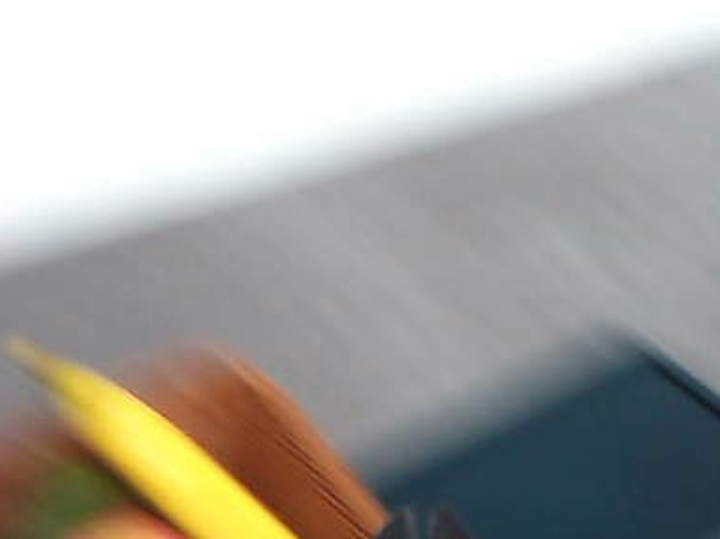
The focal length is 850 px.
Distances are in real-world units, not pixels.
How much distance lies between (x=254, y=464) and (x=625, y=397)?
265 millimetres

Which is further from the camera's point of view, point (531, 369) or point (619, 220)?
point (619, 220)

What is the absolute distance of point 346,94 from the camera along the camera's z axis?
2.711ft

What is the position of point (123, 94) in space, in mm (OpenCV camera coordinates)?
(-185, -136, 702)

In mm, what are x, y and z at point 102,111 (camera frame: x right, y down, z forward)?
(-201, -123, 700)

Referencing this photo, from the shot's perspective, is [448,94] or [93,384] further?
[448,94]

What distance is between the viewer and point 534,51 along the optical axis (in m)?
0.932

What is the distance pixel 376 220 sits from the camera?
2.530 ft

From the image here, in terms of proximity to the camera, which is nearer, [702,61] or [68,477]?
[68,477]

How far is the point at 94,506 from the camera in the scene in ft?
1.405

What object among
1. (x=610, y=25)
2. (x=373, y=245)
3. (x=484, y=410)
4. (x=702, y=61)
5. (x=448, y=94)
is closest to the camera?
(x=484, y=410)

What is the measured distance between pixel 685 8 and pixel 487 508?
0.765 meters

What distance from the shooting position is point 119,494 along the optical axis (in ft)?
1.452

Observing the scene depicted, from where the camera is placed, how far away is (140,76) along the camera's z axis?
0.703m

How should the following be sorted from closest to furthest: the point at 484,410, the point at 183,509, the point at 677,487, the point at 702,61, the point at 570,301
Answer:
1. the point at 183,509
2. the point at 677,487
3. the point at 484,410
4. the point at 570,301
5. the point at 702,61

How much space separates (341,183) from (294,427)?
38.9 cm

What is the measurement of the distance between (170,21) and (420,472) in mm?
404

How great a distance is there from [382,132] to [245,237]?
8.21 inches

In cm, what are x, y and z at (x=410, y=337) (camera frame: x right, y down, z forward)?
(3.8, 5.1, 64.0)

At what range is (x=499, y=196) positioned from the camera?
0.810 metres

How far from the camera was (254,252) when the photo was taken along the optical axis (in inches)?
28.58

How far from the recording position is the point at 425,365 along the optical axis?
2.014 feet

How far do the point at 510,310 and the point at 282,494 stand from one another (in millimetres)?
271
